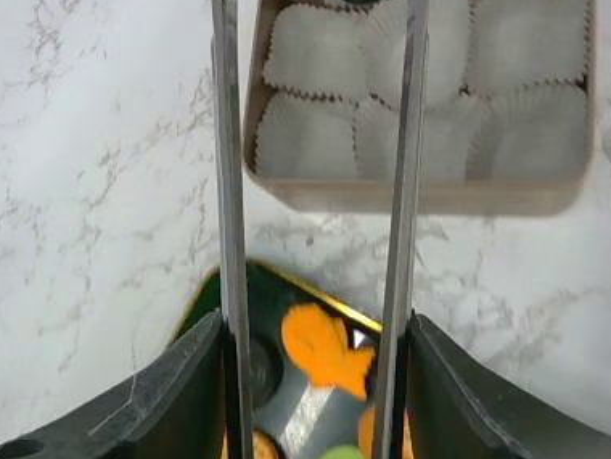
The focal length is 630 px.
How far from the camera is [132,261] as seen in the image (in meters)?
0.427

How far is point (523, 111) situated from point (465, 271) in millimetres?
95

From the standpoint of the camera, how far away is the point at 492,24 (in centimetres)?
35.2

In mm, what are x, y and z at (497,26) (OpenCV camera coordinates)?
(108, -114, 351)

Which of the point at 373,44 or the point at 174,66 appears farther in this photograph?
the point at 174,66

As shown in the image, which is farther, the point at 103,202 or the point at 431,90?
the point at 103,202

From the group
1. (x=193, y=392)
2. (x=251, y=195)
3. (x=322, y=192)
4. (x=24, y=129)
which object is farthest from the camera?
(x=24, y=129)

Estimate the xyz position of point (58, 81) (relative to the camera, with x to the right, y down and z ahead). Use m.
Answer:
(-0.187, -0.112, 0.482)

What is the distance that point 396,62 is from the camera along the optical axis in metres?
0.371

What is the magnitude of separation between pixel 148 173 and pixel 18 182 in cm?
11.1

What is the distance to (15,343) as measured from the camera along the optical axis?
1.451ft

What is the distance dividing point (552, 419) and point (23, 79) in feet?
1.647

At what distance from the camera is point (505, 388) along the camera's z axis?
96 mm

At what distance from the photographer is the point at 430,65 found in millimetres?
364

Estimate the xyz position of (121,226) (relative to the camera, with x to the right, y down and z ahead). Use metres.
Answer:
(-0.126, -0.002, 0.436)

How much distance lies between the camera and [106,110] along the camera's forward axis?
1.515 ft

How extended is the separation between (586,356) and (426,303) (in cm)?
8.9

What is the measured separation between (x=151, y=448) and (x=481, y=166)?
0.996ft

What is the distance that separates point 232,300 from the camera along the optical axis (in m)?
0.140

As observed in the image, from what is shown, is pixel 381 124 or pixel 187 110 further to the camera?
pixel 187 110

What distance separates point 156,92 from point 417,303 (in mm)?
238

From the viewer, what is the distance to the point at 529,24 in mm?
346

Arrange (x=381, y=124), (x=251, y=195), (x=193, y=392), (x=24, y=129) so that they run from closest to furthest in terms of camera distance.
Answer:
(x=193, y=392) → (x=381, y=124) → (x=251, y=195) → (x=24, y=129)
